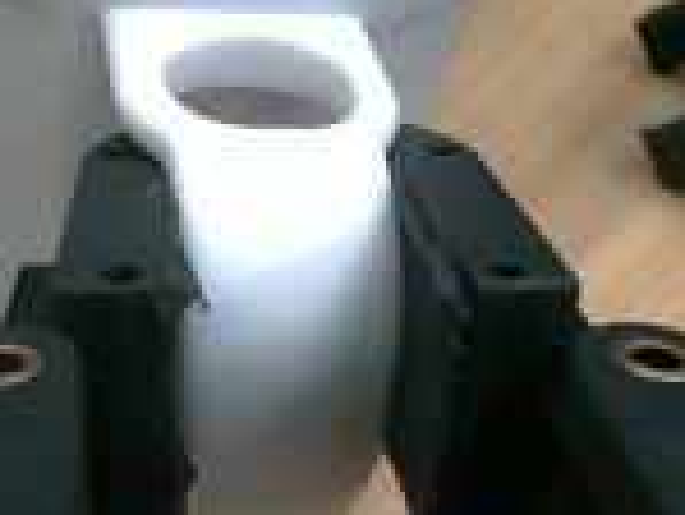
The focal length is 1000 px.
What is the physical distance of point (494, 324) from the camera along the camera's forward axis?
7.6 centimetres

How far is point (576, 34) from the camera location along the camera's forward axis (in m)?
0.40

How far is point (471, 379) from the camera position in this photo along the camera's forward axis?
78 mm

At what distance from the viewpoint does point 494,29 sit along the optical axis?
393mm

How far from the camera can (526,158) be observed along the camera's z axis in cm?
33.9
